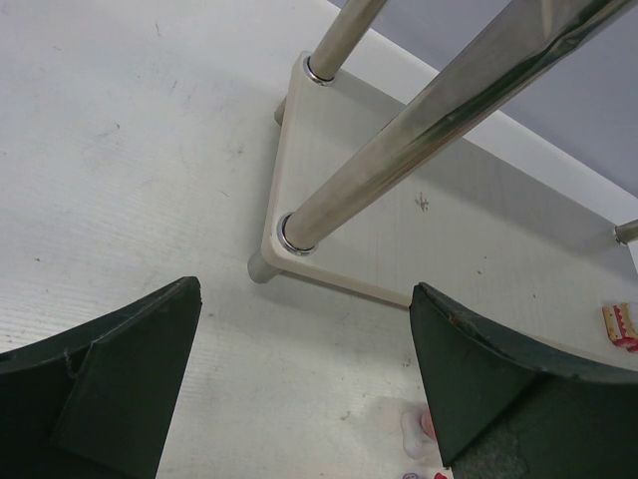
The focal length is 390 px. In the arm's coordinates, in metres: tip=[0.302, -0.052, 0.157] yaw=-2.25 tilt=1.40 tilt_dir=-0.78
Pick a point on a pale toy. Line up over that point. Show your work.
Pale toy: at (419, 424)
Spot straight below the gripper: (202, 357)
Offset right in the image ≈ 0.182 m
Offset up in the image ≈ -0.034 m
Image right, in the arm's axes = (cos(yaw), sin(yaw)) = (cos(-2.25), sin(-2.25)) = (-0.628, -0.778)
Image up, in the arm's axes = (-sin(yaw), cos(yaw)) = (0.778, -0.628)
Move = offset right × image right + offset up × image up = 0.182 × (-0.628, -0.778) + (-0.034) × (0.778, -0.628) = (-0.141, -0.120) m
New position = tip + move = (0.302, -0.052) + (-0.141, -0.120) = (0.161, -0.172) m
Length of the move = √((-0.141)² + (-0.120)²) = 0.185 m
Already lined up (within 0.02 m)? 0.185 ≥ 0.02, so no
